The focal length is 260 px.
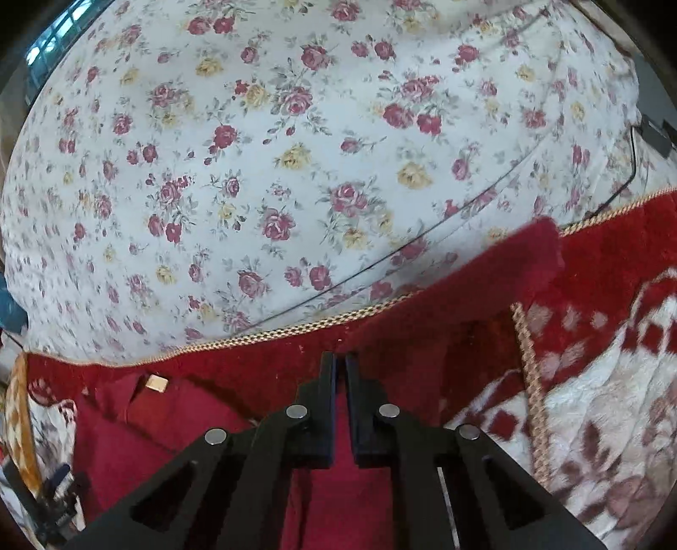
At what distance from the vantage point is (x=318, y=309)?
0.25 metres

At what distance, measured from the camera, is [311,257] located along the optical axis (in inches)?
8.66

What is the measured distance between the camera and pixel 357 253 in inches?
8.47

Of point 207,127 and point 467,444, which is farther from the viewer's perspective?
point 207,127

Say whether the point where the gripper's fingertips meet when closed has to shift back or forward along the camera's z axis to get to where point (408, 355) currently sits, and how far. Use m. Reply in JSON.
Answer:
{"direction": "forward", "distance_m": 0.077}

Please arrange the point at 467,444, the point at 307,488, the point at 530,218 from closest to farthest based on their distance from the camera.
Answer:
the point at 467,444, the point at 307,488, the point at 530,218

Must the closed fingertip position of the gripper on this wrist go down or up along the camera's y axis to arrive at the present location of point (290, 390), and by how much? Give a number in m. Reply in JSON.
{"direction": "down", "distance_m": 0.056}

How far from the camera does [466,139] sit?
170 mm

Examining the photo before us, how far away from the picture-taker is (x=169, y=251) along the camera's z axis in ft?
0.75

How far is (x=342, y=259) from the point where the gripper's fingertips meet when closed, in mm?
109

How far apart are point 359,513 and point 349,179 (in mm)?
258

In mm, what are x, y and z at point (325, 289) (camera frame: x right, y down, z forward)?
(-8, -2, 229)

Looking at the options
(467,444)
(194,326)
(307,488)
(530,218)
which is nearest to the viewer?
(467,444)

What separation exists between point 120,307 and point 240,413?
224 mm

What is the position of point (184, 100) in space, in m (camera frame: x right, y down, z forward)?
(-0.148, -0.189, 0.172)

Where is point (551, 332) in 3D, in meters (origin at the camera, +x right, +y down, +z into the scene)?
(0.172, 0.032, 0.150)

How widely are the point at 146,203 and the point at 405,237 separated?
0.27 meters

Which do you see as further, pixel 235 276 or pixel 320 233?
pixel 235 276

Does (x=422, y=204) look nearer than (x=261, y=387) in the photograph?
Yes

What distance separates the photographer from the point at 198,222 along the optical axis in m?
0.22

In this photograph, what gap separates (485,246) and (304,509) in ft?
0.88

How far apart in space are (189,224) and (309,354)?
6.83 inches

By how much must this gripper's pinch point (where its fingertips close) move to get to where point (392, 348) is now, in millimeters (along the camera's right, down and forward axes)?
(48, 12, 82)

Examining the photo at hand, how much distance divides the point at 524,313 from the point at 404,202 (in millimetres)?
137

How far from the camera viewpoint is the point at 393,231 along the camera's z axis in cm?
20.5

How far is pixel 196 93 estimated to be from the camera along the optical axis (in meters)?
0.17

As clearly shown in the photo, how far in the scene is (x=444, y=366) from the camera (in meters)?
0.20
